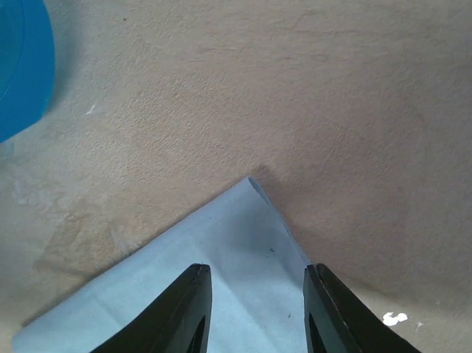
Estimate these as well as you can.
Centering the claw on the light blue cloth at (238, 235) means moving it 0.3 inches to the left and 0.0 inches up.
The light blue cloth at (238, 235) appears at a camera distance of 4.5 inches.
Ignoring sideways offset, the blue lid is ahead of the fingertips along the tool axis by 1.4 inches.
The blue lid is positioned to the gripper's left.
